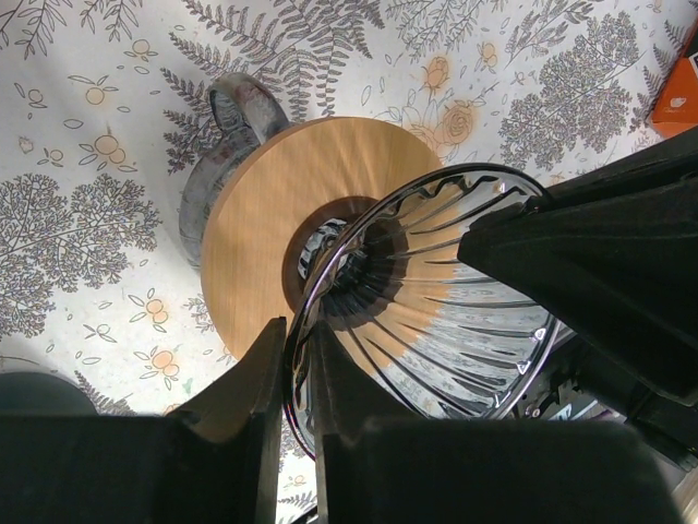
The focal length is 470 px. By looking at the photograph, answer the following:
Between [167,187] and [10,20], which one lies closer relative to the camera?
[10,20]

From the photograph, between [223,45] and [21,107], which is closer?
[21,107]

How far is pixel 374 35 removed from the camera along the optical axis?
0.29m

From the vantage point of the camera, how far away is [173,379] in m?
0.29

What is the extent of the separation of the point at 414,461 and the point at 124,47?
9.97 inches

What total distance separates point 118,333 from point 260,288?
0.439 ft

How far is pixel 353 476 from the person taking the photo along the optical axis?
45 mm

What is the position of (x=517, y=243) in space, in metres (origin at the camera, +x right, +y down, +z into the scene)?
(0.052, -0.006, 0.151)

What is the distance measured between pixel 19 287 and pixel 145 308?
66 millimetres

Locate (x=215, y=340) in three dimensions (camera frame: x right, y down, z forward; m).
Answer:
(-0.087, 0.051, 0.297)

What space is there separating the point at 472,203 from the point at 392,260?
2.09 inches

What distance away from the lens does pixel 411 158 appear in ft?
0.65

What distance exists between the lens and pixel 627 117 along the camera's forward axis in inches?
16.67

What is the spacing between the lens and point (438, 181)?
0.15 meters

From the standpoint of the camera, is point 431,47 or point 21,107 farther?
point 431,47

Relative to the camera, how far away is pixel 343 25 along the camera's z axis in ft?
0.90

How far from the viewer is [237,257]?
0.573 feet
